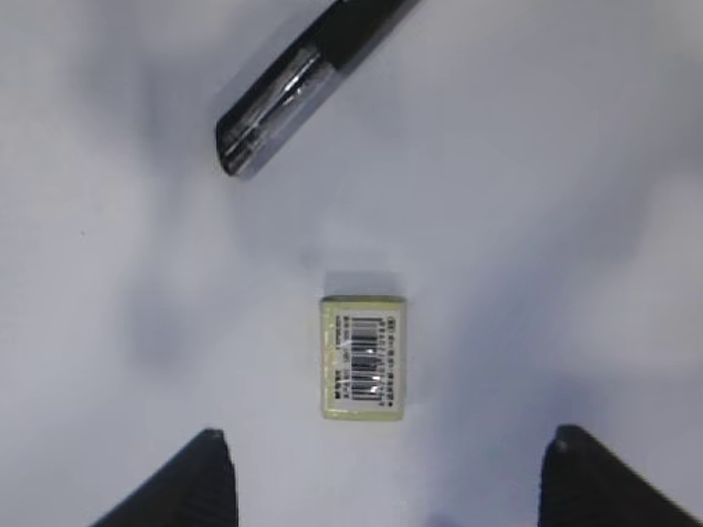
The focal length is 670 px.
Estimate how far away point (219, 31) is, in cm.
17.5
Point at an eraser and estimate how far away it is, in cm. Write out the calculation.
Position in the image: (363, 356)
Edges: (363, 295), (363, 420)
Apparent size = 420 − 295 = 125 px
True size ≈ 3.2 cm
Depth = focal length × true size / apparent size = 670 × 3.2 / 125 = 17.2 cm
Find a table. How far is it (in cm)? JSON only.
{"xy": [665, 275], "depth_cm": 17.6}
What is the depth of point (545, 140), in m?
0.173
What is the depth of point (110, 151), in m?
0.182
